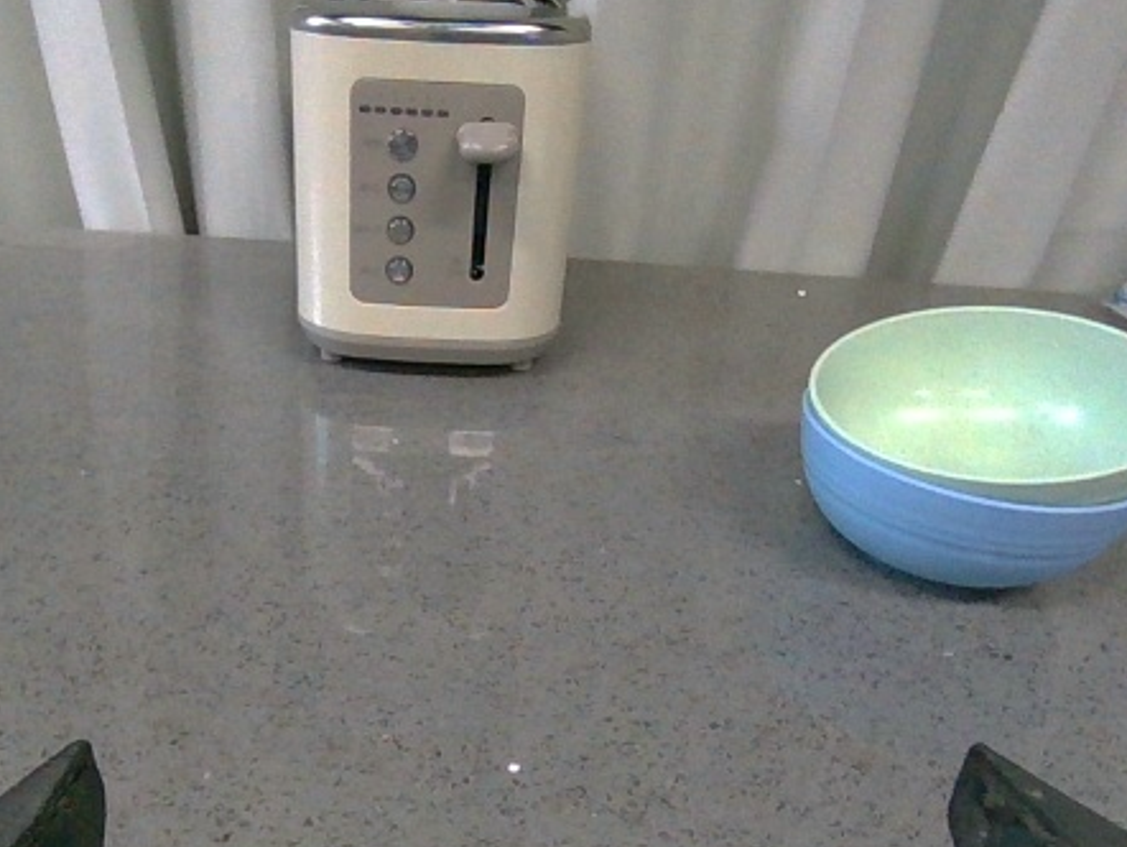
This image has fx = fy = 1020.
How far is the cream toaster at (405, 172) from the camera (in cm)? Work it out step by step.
Actual size ≈ 14.0 cm
Edges: (296, 168), (571, 179)
Size in pixels = √((571 − 296)² + (179 − 168)²) = 275 px
Depth = focal length × actual size ÷ size in pixels = 1020 × 14.0 ÷ 275 = 51.9 cm
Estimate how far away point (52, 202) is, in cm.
80.3
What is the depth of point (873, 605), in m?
0.395
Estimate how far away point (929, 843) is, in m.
0.295
